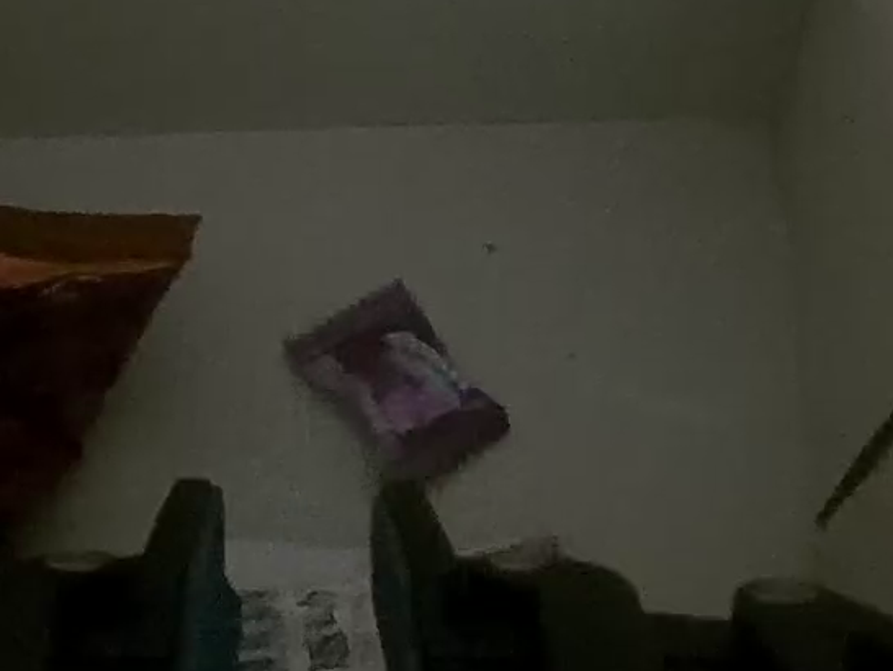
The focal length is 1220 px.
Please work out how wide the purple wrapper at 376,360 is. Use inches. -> around 1.0 inches
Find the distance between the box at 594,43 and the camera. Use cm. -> around 25.4 centimeters
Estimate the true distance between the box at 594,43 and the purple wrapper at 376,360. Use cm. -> around 8.2 centimeters
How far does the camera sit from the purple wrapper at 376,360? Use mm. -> around 251 millimeters
